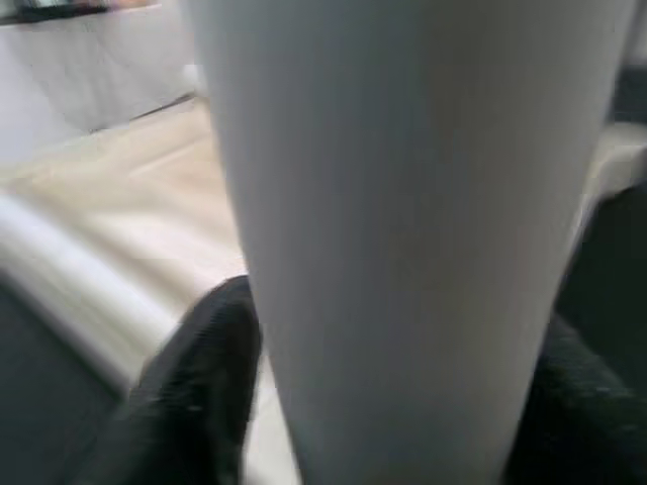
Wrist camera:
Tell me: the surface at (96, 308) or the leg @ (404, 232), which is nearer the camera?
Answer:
The leg @ (404, 232).
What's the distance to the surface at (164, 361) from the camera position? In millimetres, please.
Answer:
Approximately 65 millimetres.
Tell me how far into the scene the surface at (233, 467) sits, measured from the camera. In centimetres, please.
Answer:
Approximately 6.6 centimetres.
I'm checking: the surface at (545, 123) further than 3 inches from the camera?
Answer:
No.
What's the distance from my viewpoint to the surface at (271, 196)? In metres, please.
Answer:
Approximately 0.051 metres.
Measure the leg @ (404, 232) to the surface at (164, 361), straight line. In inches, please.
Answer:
Approximately 1.7 inches.
